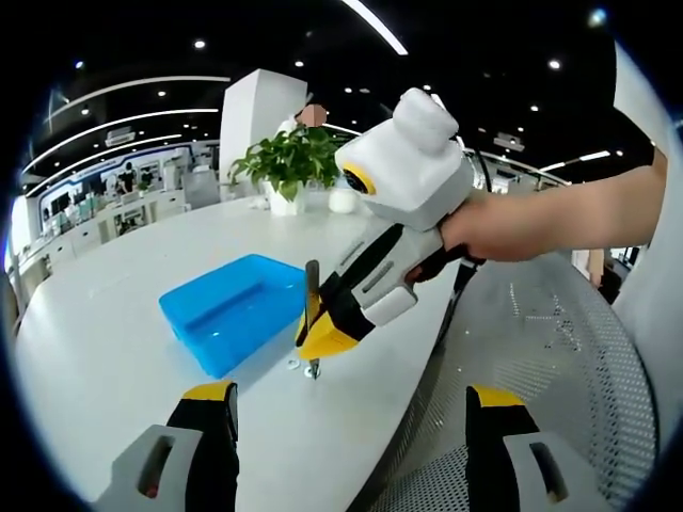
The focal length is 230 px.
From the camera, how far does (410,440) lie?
0.542ft

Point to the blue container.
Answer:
(236, 308)

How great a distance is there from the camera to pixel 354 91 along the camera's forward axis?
2844mm

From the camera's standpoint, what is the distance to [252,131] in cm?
217.7

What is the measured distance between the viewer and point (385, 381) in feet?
0.682

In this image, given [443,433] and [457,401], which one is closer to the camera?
[443,433]

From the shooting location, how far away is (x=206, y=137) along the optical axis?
11.259ft

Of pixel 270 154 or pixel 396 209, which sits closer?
pixel 396 209

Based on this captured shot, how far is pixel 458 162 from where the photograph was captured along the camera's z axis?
0.365 ft

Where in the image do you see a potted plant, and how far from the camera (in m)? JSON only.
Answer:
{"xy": [287, 172], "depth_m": 0.638}

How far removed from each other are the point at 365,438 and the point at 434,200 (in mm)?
184

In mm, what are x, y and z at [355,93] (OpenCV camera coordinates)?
(38, -3161, 2915)

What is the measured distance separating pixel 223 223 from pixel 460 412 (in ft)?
2.611

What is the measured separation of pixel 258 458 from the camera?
4.80 inches

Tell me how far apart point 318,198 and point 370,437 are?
1.118 meters

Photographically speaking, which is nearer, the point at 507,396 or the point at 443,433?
the point at 507,396

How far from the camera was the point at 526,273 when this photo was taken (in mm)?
214

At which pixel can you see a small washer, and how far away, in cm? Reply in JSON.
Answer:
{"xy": [294, 364], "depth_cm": 21.7}

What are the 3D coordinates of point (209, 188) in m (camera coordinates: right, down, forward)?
(-1.634, -1.012, 2.031)

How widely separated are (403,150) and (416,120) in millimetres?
20
